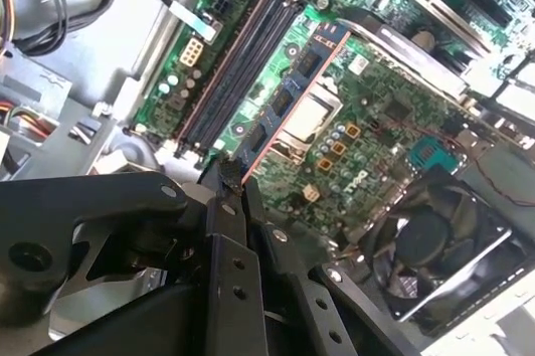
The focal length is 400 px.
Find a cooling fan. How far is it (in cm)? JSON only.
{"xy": [437, 237], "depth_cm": 27.6}
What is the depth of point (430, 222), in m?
0.288
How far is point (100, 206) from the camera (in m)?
0.090
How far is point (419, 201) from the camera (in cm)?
30.8
